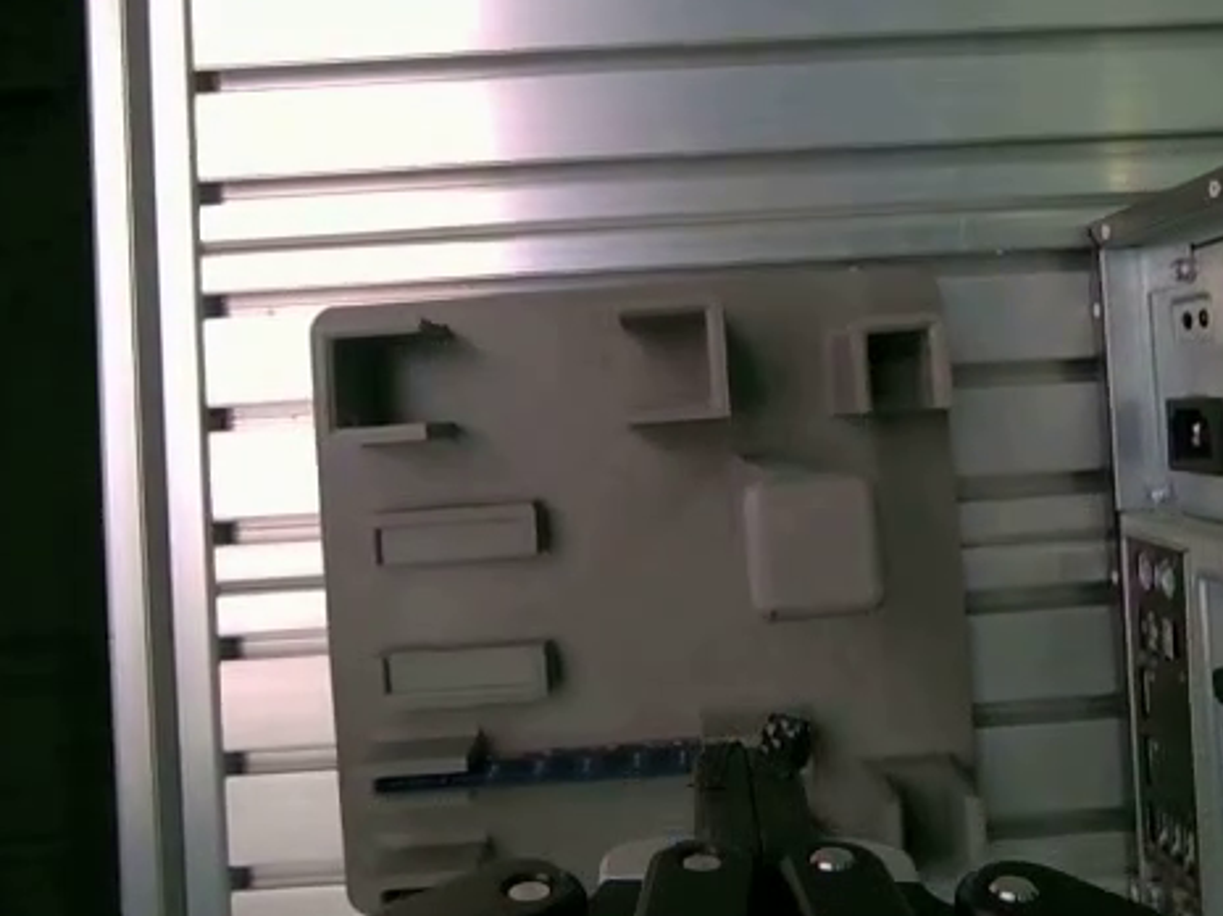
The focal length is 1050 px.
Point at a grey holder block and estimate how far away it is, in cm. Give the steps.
Pixel: (890, 367)
Edge pixels: (829, 371), (947, 361)
Size in the image = sqrt((947 - 829)^2 + (371 - 361)^2) = 118 px
Physical size: about 3.8 cm
Distance from the camera = focal length * physical size / size in the image = 1050 * 3.8 / 118 = 33.8 cm
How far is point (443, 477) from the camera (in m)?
0.357
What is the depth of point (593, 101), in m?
0.369
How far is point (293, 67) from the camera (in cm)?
36.9
